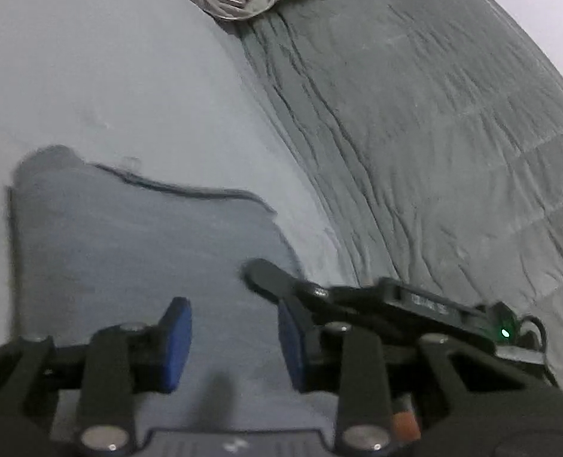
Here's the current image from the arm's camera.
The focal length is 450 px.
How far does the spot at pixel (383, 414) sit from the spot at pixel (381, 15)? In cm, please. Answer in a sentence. The vector from the spot at pixel (381, 15) to the spot at pixel (383, 414) has a length of 115.8 centimetres.
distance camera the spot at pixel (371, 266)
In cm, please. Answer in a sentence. The range from the camera to the spot at pixel (371, 266) is 81.4 centimetres.
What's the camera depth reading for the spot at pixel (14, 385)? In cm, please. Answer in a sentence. From where the picture was taken, the spot at pixel (14, 385) is about 7.0 centimetres away.
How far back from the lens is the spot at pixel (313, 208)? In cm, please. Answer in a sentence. The spot at pixel (313, 208) appears at a camera distance of 79.4 centimetres.
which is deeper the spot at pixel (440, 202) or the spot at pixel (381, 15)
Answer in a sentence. Depth comparison of the spot at pixel (440, 202) and the spot at pixel (381, 15): the farther is the spot at pixel (381, 15).
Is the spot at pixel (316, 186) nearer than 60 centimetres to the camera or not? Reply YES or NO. NO
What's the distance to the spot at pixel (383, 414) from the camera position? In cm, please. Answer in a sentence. Along the camera's viewing axis, the spot at pixel (383, 414) is 7.2 centimetres out.
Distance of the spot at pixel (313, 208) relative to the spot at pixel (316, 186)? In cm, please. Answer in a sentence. Between the spot at pixel (316, 186) and the spot at pixel (313, 208), the distance is 9.0 centimetres.
